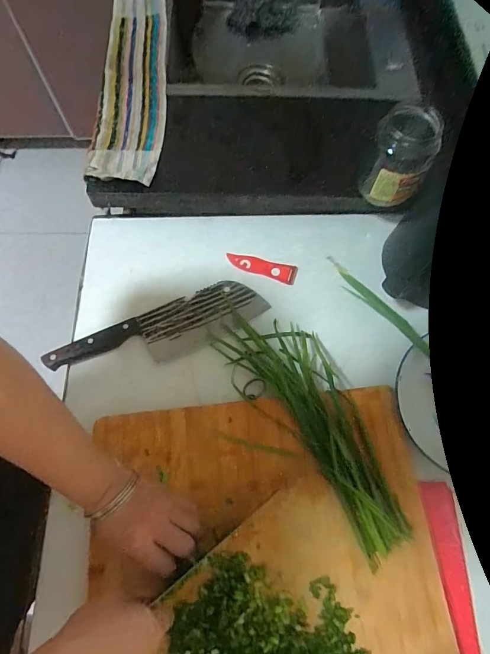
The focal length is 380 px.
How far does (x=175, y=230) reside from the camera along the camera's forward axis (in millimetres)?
606

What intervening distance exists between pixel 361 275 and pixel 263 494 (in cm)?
34.5

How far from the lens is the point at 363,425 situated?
46.4 cm

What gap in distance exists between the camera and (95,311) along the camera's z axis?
0.544 m

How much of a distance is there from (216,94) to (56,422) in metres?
0.539

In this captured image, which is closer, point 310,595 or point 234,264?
point 310,595

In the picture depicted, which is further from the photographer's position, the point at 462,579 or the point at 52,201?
the point at 52,201

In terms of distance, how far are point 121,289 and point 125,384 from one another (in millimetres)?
148

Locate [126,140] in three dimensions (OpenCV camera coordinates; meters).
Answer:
(-0.181, -0.283, 0.584)

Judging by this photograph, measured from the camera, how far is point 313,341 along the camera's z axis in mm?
526

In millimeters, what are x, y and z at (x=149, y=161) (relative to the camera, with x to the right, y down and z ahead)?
(-140, -243, 563)

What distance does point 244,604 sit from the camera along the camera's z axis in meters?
0.392

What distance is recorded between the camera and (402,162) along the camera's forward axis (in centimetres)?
47.9

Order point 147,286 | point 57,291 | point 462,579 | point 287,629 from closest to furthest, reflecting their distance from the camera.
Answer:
point 287,629
point 462,579
point 147,286
point 57,291

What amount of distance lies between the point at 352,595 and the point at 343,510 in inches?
3.17

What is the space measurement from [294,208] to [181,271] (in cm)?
19.5

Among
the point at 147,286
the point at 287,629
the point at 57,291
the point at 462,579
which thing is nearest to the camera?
the point at 287,629

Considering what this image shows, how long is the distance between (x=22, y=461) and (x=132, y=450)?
0.430ft

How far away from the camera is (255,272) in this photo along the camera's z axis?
570 mm

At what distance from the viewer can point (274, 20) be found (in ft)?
2.994

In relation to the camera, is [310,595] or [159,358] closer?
[310,595]

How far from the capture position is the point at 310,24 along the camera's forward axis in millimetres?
958

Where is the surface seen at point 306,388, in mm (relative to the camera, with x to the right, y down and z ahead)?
(77, 77, 475)
